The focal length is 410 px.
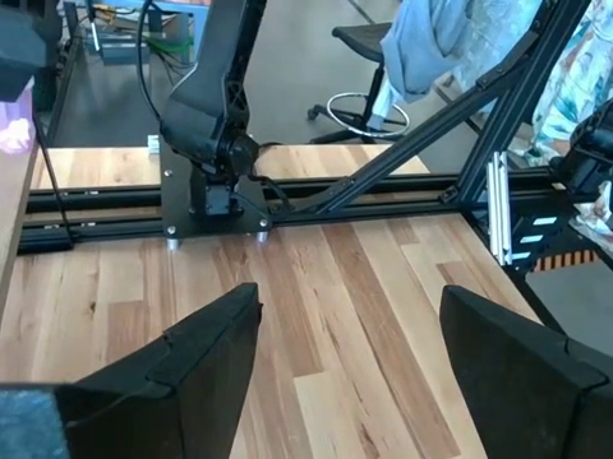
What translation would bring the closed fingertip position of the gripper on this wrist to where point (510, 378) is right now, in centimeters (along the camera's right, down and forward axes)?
(2.4, 0.8, -3.4)

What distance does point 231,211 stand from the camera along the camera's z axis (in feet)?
1.665

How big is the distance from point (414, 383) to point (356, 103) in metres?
2.212

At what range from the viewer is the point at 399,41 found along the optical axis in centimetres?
170.3

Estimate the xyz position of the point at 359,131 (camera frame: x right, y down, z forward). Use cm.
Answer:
(27.3, -50.1, 211.8)

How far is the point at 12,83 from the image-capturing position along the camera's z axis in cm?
32.0

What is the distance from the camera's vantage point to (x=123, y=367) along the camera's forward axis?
6.3 cm

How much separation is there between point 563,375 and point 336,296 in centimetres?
41.6

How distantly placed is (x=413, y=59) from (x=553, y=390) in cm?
188.3

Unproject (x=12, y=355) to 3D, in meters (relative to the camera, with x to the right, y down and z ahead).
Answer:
(-0.261, 0.112, 0.372)

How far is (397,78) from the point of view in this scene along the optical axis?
1.815 metres

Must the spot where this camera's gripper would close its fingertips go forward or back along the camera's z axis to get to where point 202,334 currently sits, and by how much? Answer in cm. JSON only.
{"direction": "back", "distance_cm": 3.4}

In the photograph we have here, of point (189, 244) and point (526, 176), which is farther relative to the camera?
point (526, 176)

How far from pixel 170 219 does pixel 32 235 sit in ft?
0.468

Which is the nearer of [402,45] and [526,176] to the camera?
[526,176]

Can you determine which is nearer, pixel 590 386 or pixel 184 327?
pixel 590 386

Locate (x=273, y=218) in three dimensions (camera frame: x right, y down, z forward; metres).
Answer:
(-0.041, -0.014, 0.527)

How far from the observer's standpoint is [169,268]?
46.8 cm

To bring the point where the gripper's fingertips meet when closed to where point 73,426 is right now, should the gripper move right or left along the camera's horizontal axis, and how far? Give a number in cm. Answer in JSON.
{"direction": "left", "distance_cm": 3.4}

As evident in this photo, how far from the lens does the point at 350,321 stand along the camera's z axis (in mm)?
451

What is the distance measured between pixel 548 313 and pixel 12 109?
1.977ft

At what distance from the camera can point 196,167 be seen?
46.8cm

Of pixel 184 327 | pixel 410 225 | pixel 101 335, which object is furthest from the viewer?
pixel 410 225

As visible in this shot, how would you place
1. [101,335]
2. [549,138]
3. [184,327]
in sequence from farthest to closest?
1. [549,138]
2. [101,335]
3. [184,327]

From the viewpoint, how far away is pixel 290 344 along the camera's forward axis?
0.419m

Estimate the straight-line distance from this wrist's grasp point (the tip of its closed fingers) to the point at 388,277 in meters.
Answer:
0.409

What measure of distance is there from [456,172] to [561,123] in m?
2.537
